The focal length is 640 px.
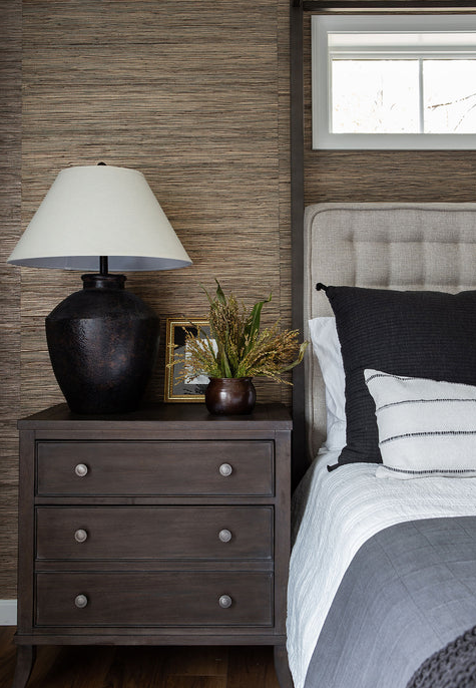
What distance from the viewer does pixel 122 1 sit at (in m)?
2.32

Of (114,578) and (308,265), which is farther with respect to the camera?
(308,265)

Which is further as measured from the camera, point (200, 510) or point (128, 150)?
point (128, 150)

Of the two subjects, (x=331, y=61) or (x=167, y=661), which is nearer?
(x=167, y=661)

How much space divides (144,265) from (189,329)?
287mm

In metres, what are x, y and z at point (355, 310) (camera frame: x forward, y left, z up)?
(1.85, -0.34, 0.10)

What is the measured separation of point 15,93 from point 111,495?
1.50 m

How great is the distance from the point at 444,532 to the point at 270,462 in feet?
2.31

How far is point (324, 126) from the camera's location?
91.8 inches

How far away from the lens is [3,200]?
2.31 metres

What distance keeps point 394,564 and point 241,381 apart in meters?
0.90

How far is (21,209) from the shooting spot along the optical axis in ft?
7.56

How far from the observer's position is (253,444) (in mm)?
1777

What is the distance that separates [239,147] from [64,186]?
0.71 m

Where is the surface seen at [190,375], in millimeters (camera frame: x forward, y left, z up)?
(2172, 161, -108)

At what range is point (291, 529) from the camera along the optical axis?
1.90 m

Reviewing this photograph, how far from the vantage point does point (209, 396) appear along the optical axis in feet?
6.25

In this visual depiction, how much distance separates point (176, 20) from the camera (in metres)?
2.32

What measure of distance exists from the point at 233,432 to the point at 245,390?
0.54 ft

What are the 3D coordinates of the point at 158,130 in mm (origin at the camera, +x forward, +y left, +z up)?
(2312, 286, 770)

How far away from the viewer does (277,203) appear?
7.58 feet
